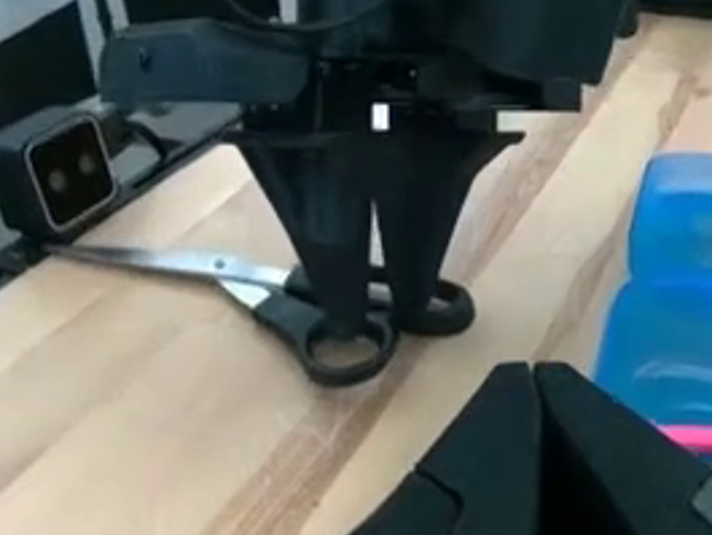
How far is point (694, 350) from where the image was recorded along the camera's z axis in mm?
291

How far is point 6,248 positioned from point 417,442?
22.5cm

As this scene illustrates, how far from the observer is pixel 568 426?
84 mm

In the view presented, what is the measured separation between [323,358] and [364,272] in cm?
3.7

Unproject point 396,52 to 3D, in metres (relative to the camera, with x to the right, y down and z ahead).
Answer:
(0.013, -0.065, 0.263)

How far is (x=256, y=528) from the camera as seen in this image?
260 mm

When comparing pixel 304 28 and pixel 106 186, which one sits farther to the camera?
pixel 106 186

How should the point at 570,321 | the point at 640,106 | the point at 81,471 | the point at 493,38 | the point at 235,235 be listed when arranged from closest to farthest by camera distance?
the point at 493,38, the point at 81,471, the point at 570,321, the point at 235,235, the point at 640,106

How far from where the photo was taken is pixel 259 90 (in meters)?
0.256

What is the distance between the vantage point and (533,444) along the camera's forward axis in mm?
79

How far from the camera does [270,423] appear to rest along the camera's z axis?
29.7 centimetres

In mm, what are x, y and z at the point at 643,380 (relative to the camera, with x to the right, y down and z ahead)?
(98, 38, 289)

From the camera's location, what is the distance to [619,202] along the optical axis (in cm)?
40.3

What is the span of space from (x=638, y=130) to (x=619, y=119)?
0.061 feet

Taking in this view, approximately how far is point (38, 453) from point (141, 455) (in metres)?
0.035

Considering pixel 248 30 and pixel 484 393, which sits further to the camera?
pixel 248 30

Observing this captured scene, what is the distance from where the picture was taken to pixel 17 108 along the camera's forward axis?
2.403 m

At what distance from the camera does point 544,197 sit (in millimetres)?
411

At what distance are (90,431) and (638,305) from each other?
0.192 metres

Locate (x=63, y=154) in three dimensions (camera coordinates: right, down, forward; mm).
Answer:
(-128, -50, 397)

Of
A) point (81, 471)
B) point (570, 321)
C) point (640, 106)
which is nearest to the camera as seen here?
point (81, 471)

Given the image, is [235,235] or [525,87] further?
[235,235]

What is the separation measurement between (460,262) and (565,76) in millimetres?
130
